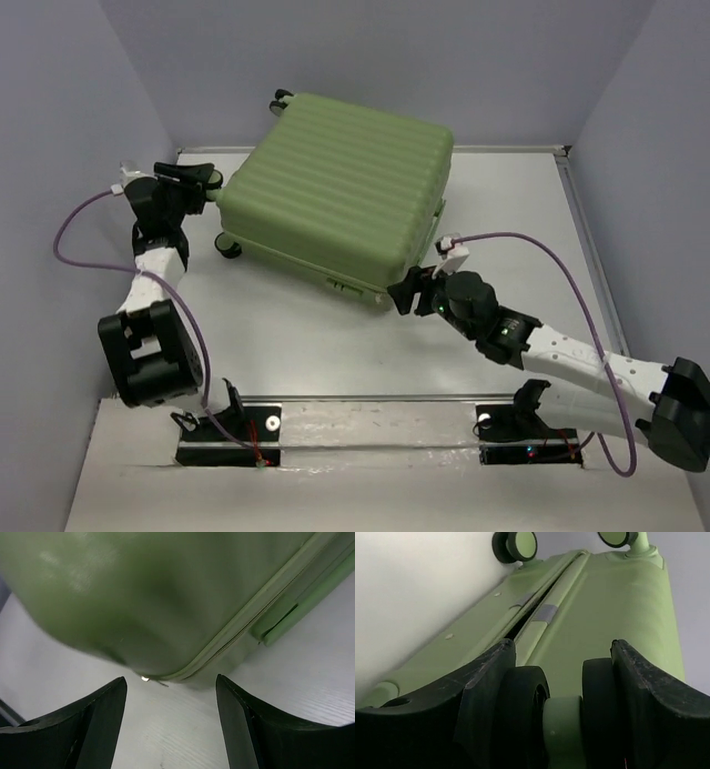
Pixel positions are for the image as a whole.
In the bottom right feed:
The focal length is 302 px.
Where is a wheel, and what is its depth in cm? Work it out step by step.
Position in the image: (522, 719)
Opposite edges: (493, 729), (542, 728)
Size in the image = √((542 - 493)² + (729 - 728)²) = 49 px
True size ≈ 1.7 cm
Depth = focal length × true size / size in the image = 302 × 1.7 / 49 = 10.5 cm
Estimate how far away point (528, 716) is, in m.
0.102
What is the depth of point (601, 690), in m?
0.106
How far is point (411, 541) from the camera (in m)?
0.331
